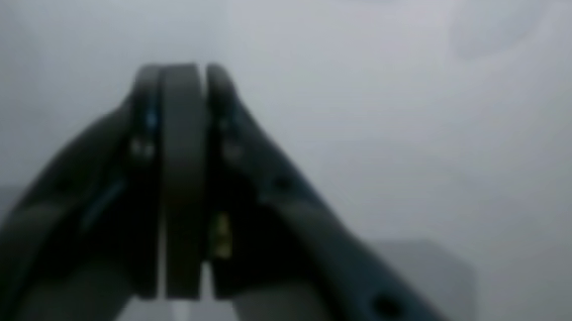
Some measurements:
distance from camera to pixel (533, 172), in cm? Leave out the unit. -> 16.1
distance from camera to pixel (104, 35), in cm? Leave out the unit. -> 15.8
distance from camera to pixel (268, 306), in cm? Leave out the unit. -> 8.6
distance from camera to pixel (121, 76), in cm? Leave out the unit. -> 15.9
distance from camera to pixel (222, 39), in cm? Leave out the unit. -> 15.8
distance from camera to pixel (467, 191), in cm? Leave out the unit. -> 16.2
